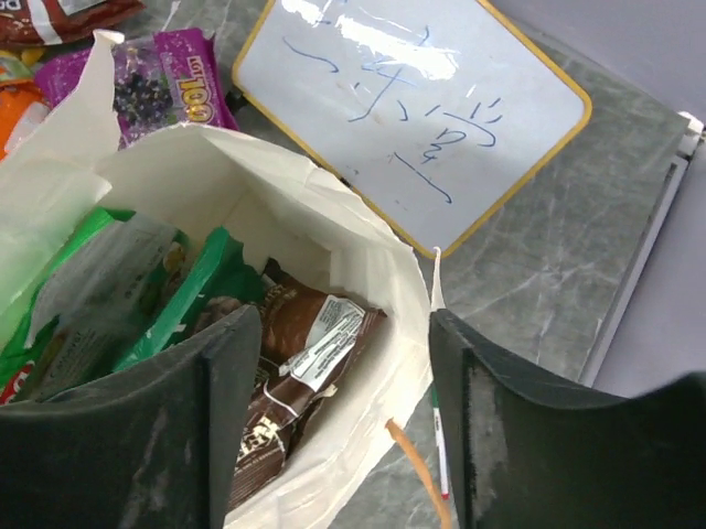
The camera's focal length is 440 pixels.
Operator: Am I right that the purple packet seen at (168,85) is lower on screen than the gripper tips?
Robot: No.
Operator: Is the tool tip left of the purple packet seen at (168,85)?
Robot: No.
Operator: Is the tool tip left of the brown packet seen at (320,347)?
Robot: No.
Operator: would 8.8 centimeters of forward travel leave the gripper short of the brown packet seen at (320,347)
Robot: No.
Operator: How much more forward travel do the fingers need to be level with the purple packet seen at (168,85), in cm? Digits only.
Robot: 32.8
